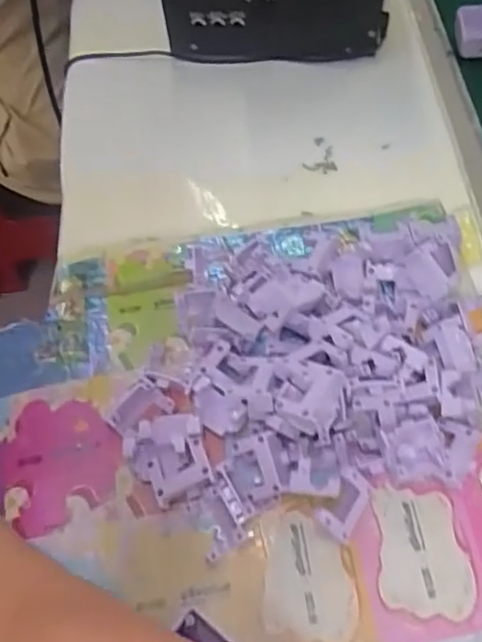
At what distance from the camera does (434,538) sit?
1.143 feet

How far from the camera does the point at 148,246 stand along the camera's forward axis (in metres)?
0.45

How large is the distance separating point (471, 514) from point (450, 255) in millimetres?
163

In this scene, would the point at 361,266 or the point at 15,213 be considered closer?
the point at 361,266

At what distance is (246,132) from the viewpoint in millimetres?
600

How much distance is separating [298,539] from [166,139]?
420 mm

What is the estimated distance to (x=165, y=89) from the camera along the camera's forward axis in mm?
569

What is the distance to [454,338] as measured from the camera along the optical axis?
0.36 meters

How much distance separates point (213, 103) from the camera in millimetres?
575

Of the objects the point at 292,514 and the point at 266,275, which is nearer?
the point at 292,514

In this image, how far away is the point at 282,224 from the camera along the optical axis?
0.45 m

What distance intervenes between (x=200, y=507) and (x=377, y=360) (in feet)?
0.44

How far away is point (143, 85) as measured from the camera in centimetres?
56.9

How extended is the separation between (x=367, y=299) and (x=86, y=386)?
0.621ft

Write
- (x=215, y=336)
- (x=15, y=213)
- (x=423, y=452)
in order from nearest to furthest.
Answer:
(x=423, y=452), (x=215, y=336), (x=15, y=213)

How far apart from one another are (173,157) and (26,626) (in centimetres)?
49.1

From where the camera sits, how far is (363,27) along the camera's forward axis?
0.49 m

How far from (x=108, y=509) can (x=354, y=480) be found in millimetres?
144

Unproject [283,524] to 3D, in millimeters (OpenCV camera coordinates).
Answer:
(26, 117, 361)

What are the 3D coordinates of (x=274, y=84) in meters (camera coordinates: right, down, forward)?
(0.032, -0.221, 0.551)

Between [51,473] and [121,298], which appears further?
[121,298]

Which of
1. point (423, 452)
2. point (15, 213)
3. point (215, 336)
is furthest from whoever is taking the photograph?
point (15, 213)

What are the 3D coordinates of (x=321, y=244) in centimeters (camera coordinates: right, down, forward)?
(5.7, -5.5, 42.2)
